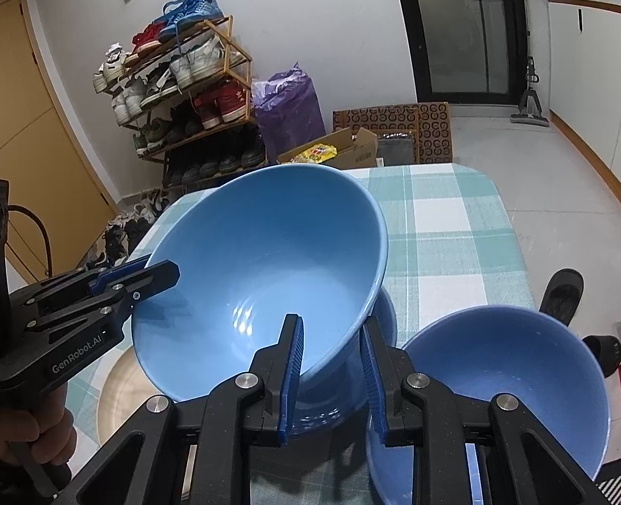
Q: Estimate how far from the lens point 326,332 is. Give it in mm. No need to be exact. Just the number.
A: 194
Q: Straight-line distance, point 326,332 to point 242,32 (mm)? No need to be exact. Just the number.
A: 1285
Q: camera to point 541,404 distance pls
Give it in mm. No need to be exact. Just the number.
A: 159
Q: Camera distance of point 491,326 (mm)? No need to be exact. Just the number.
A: 186
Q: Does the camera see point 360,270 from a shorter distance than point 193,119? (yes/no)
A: yes
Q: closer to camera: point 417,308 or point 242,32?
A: point 417,308
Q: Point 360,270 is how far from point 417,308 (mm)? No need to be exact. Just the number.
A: 150
